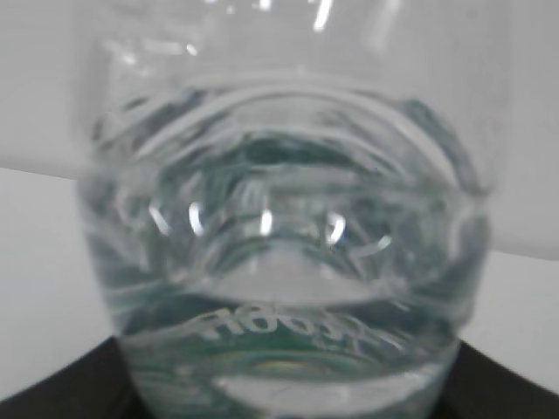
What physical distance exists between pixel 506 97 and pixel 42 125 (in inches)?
16.76

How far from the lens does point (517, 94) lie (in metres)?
0.32

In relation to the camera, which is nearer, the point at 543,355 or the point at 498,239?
the point at 543,355

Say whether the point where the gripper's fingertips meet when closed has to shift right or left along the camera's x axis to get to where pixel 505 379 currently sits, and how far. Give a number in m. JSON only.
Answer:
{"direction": "right", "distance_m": 0.037}

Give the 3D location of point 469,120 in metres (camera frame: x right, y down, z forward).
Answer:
(0.153, -0.060, 0.350)

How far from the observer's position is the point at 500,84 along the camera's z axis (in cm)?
32.4

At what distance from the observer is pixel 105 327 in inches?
11.82

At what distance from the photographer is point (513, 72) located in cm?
31.6

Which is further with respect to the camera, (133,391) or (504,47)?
(504,47)

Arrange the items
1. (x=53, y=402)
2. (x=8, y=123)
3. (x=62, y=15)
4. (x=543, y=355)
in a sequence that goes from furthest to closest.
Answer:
(x=8, y=123) → (x=62, y=15) → (x=543, y=355) → (x=53, y=402)

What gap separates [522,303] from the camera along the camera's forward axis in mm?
336

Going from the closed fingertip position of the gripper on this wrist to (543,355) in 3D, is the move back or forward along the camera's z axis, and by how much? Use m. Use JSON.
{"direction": "forward", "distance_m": 0.175}

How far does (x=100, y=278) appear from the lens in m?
0.35

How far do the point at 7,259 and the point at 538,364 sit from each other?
1.330 ft

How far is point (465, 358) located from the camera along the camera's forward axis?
7.5 cm

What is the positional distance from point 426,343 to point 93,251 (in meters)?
0.34

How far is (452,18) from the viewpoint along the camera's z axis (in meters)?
0.31

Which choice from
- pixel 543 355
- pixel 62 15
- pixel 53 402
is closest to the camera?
pixel 53 402

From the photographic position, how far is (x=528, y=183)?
14.32 inches

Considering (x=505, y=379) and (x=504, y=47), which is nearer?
(x=505, y=379)

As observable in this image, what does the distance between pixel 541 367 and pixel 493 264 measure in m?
0.10

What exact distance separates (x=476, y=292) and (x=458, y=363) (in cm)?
30.6

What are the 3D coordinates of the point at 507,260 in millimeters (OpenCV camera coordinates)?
(197, 58, 377)

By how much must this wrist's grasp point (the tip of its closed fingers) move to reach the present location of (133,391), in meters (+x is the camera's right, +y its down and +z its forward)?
(-0.022, 0.005, -0.055)

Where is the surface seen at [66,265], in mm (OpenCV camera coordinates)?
(-173, 58, 349)

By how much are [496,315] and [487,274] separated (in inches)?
1.79

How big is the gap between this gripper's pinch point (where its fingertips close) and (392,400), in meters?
0.04
